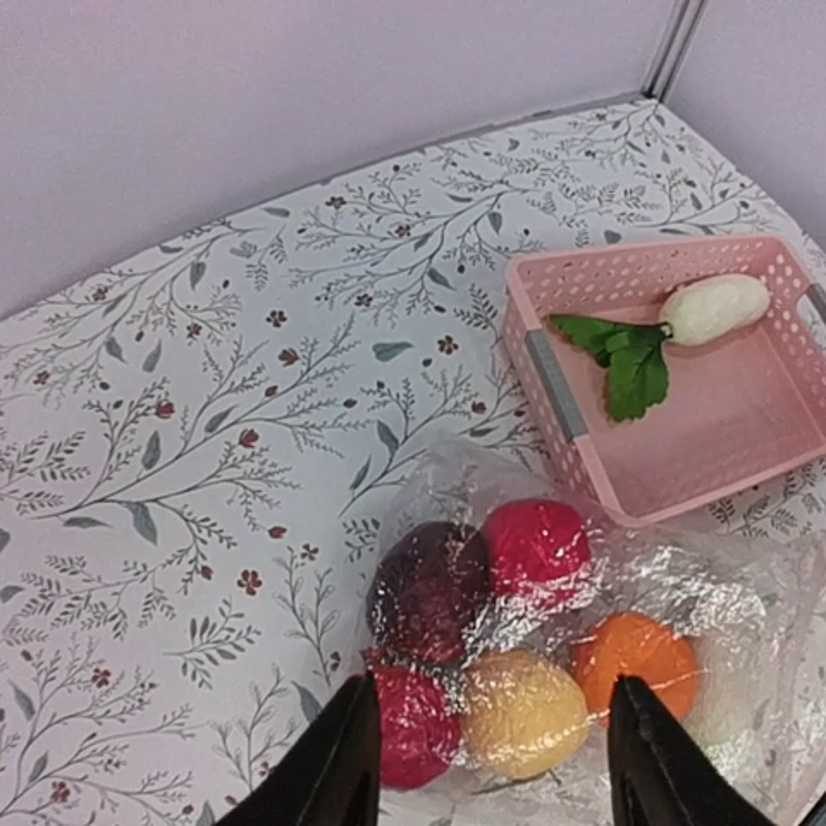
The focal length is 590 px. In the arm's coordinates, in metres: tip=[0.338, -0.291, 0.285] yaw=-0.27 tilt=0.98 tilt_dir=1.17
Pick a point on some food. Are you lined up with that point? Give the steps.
Food: at (523, 721)
Spot straight below the gripper: (417, 707)
Error right in the image ≈ 0.056 m
Error up in the image ≈ -0.007 m
Image right, in the arm's axes = (cos(yaw), sin(yaw)) = (cos(-0.27), sin(-0.27)) = (0.964, -0.267)
Image up, in the arm's axes = (-sin(yaw), cos(yaw)) = (0.267, 0.964)
Move = error right × image right + error up × image up = 0.056 × (0.964, -0.267) + (-0.007) × (0.267, 0.964) = (0.052, -0.022) m
New position = tip + move = (0.338, -0.291) + (0.052, -0.022) = (0.390, -0.313) m
Distance to move = √(0.052² + (-0.022)²) = 0.056 m
Lined up (within 0.02 m)? 0.056 ≥ 0.02, so no
